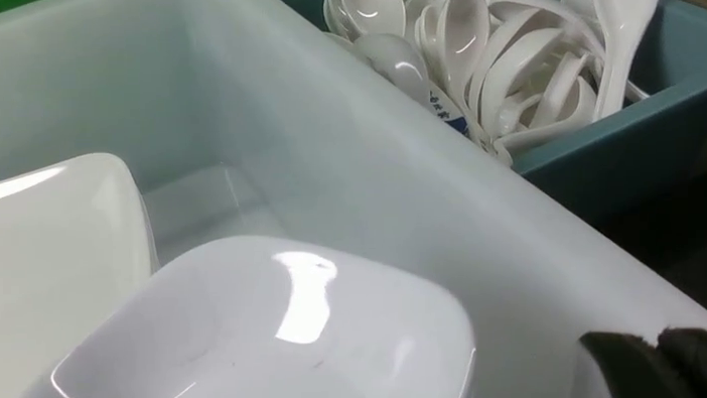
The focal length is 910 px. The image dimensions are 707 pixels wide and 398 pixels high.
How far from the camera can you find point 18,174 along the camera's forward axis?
22.87 inches

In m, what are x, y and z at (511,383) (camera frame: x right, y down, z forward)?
(0.058, 0.068, 0.344)

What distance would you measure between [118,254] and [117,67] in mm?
147

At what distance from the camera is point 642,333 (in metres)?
0.27

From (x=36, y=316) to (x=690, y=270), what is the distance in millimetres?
346

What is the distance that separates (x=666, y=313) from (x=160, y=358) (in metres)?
0.15

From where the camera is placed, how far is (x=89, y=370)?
10.84 inches

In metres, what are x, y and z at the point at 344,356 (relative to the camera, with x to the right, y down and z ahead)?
(-0.003, 0.048, 0.281)

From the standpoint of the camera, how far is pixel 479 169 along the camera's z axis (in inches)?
13.31

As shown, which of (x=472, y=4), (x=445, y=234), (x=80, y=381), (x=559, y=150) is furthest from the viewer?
(x=472, y=4)

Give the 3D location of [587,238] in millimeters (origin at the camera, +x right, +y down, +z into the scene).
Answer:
(74, 12, 297)

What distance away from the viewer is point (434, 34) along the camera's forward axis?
1.828 ft

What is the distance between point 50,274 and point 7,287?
0.02 meters

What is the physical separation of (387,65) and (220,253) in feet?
0.91

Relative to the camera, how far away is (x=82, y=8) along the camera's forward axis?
55.5 centimetres

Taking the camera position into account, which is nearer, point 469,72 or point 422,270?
point 422,270

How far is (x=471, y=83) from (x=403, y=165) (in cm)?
16.6

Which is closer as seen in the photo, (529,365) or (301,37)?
(529,365)

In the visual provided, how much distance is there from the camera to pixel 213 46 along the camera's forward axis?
0.58 metres

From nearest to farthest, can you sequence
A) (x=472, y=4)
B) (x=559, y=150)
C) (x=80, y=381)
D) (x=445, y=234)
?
(x=80, y=381), (x=445, y=234), (x=559, y=150), (x=472, y=4)

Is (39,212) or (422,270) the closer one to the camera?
(422,270)

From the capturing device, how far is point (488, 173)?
33.5 cm

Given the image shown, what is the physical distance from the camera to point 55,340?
0.45m
